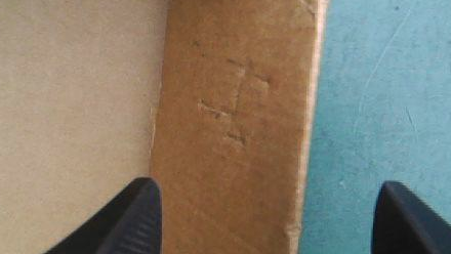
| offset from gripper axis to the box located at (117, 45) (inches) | left: 2.8; up: 0.1 |
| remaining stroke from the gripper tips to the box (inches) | 5.2 |
